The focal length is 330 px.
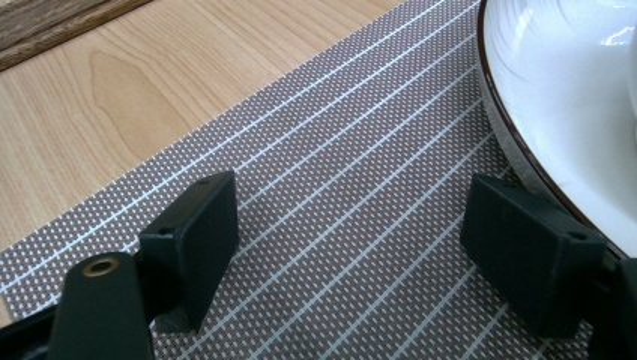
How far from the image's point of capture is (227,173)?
90mm

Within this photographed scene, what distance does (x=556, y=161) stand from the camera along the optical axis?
0.107 m

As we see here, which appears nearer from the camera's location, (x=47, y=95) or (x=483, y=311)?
(x=483, y=311)

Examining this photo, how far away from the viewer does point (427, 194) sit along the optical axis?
0.111 metres

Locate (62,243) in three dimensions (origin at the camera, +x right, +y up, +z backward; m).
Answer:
(-0.082, -0.021, -0.103)

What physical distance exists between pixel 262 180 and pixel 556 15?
14.3 centimetres

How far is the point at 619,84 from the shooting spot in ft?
0.403

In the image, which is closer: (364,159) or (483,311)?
(483,311)

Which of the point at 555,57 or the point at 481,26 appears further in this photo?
the point at 555,57

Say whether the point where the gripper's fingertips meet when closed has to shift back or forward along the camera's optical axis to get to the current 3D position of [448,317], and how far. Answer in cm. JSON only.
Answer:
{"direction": "back", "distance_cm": 2.0}

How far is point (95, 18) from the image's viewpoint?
153 millimetres

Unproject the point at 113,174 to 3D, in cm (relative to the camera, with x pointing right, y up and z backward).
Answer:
(-7.3, 0.2, -11.6)

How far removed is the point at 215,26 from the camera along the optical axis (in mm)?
155

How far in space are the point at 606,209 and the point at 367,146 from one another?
0.076 meters

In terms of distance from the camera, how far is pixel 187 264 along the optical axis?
0.214 feet

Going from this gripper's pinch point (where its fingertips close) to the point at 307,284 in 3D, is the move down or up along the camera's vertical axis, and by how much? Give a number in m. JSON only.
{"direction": "down", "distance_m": 0.025}

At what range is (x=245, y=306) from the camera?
94mm

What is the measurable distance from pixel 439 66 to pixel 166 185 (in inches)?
4.72

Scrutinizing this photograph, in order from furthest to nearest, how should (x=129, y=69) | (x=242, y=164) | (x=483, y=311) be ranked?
(x=129, y=69) → (x=242, y=164) → (x=483, y=311)

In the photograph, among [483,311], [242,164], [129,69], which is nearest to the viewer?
[483,311]

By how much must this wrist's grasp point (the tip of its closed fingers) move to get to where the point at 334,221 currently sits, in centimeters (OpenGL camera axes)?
(-0.4, -0.7, 0.6)

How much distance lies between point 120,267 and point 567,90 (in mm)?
152

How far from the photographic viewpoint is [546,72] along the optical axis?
126 mm

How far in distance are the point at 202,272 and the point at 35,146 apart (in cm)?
10.1

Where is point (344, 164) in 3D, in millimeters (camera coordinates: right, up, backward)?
(10, 6, -117)

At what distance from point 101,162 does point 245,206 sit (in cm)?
5.7

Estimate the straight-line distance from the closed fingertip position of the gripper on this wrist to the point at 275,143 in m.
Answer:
0.033
